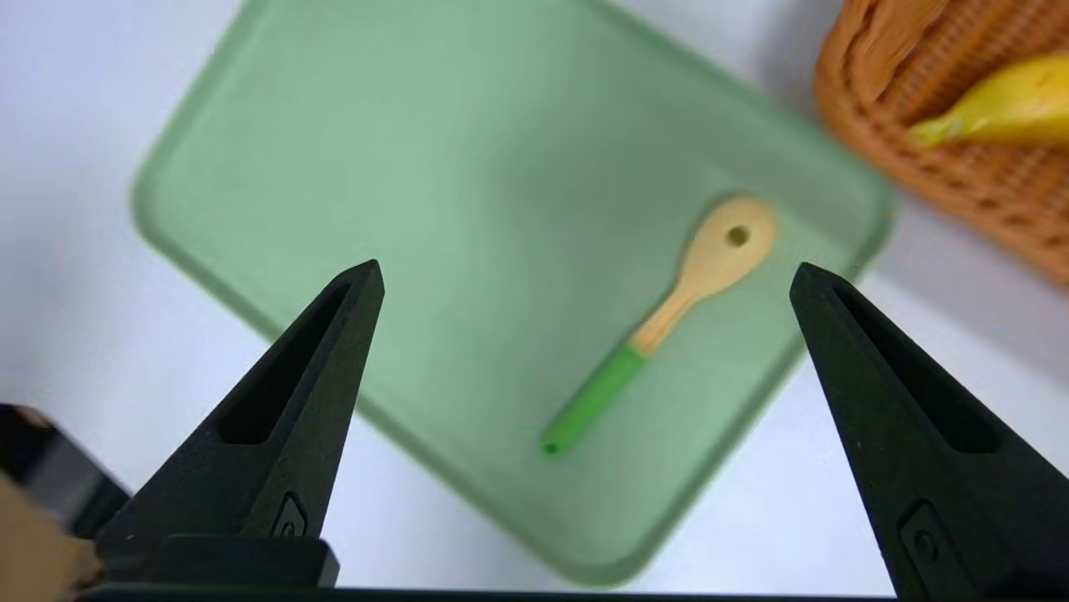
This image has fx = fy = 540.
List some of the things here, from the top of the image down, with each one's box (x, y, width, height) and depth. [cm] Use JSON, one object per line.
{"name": "green tray", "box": [133, 0, 759, 586], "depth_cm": 31.0}
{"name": "brown wicker basket", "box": [816, 0, 253, 287], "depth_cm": 25.6}
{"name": "yellow banana", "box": [909, 53, 160, 92], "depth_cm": 23.4}
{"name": "wooden spoon", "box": [541, 196, 236, 260], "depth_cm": 27.5}

